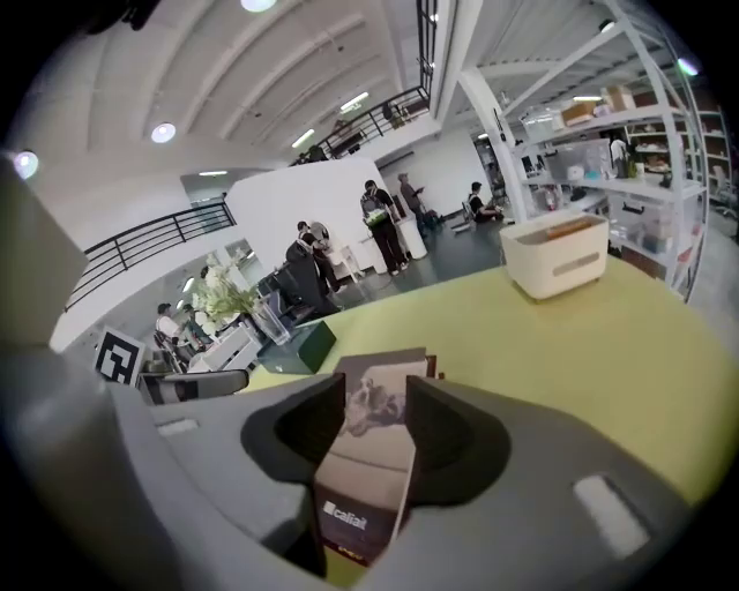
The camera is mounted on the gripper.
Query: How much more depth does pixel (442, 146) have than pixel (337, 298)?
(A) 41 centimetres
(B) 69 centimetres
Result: (B) 69 centimetres
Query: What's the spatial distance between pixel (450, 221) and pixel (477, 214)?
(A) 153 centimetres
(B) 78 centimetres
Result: (A) 153 centimetres
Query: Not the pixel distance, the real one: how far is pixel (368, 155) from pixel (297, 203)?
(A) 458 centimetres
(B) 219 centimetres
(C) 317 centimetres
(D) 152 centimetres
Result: (B) 219 centimetres
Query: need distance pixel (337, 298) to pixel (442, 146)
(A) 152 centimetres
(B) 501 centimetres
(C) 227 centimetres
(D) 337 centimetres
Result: (B) 501 centimetres
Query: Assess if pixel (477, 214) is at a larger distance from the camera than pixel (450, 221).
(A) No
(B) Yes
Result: (A) No
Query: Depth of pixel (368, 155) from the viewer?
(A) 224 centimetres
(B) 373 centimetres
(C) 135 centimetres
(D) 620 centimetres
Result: (B) 373 centimetres
